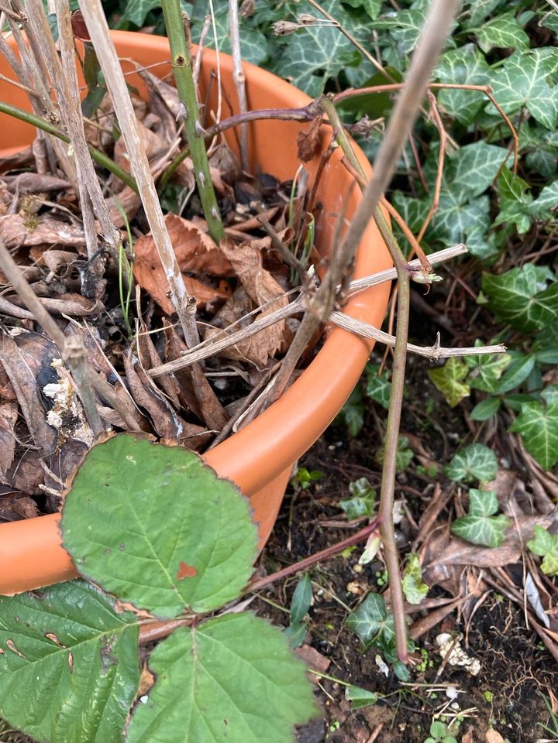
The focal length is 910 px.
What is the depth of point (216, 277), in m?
0.475
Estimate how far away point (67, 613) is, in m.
0.381
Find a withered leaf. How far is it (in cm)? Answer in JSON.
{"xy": [188, 261], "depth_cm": 46.0}
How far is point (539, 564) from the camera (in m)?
0.541
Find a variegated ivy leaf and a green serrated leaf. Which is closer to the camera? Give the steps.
Variegated ivy leaf: pixel (463, 74), depth ≈ 52.3 cm
Green serrated leaf: pixel (158, 527), depth ≈ 35.6 cm
Compare the depths: 35.6 < 52.3
Answer: green serrated leaf
